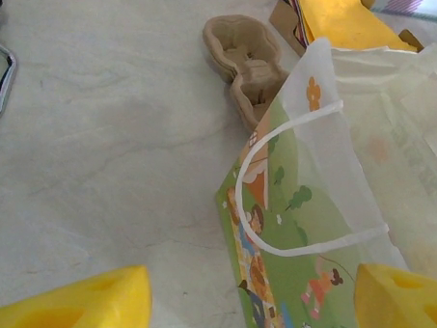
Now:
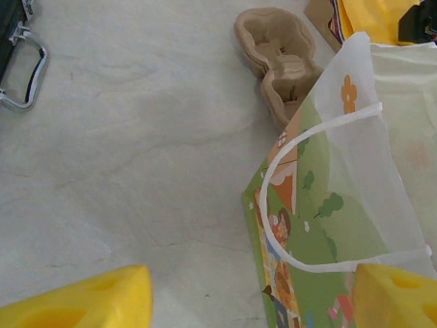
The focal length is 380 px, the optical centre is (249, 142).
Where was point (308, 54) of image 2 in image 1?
[274, 59]
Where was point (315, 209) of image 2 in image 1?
[286, 202]
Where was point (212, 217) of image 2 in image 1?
[187, 217]
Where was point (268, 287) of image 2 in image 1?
[244, 281]
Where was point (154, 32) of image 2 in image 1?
[124, 39]
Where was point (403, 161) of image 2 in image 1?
[365, 156]
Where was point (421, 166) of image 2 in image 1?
[381, 160]
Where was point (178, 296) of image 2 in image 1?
[157, 295]
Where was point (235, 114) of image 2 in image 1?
[206, 117]
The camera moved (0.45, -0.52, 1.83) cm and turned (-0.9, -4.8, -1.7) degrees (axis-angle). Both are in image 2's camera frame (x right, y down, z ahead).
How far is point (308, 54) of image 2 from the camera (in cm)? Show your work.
In image 1: (274, 59)
Lens distortion: small
Corrected for the turn = (274, 59) rotated by (0.9, 4.8, 1.7) degrees = (309, 53)
Disparity in x = 309 - 308 = 1 px, too small to triangulate
Depth: about 52.3 cm
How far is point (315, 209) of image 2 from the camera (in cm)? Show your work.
In image 1: (286, 202)
Lens distortion: small
Corrected for the turn = (286, 202) rotated by (0.9, 4.8, 1.7) degrees = (317, 198)
Disparity in y = 198 - 209 = -11 px
Pixels from centre = 198 - 142 = 56 px
Depth = (focal length * move down - pixels from centre * move ahead) / disparity = (380 * (-0.52) - 56 * 1.83) / (-11) = (-197.6 - 102.48) / (-11) = -300.08 / (-11) = 27.3 cm
